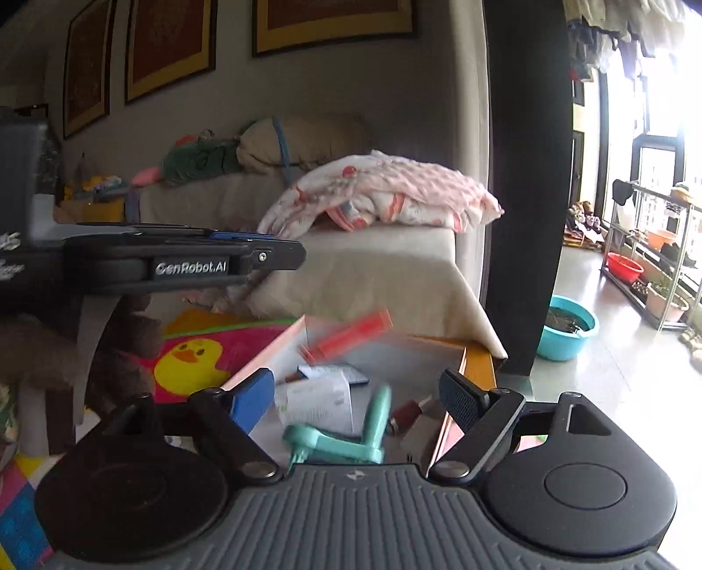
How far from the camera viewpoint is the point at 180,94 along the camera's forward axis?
46.91 inches

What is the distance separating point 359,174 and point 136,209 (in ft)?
4.306

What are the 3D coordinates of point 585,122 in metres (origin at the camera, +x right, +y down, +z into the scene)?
(2.386, -1.807, 2.421)

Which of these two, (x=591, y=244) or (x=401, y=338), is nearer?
(x=401, y=338)

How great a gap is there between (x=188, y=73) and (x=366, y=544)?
5.747 ft

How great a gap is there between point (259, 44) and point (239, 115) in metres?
0.340

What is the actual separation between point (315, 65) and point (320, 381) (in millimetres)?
1231

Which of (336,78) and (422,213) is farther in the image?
(336,78)

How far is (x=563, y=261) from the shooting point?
2.206m

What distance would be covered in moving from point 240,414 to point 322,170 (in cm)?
52.8

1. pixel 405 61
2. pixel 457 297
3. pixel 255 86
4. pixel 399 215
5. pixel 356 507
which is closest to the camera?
pixel 356 507

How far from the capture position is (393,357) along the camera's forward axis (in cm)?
35.4

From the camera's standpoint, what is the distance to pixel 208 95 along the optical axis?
1.168 metres

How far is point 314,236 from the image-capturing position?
0.493 m

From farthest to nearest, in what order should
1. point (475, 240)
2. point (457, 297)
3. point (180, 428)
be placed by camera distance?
point (475, 240), point (457, 297), point (180, 428)

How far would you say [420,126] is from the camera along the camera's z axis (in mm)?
999

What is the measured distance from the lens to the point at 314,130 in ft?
3.252

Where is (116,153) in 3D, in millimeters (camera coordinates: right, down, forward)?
(-1390, -832, 1393)

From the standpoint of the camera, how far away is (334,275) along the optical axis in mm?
471

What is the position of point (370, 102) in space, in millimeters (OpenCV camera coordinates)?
(52, -698, 1035)

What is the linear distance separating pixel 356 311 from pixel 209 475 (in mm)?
437

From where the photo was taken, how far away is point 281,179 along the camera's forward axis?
105.9 cm

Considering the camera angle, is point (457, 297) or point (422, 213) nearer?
point (457, 297)
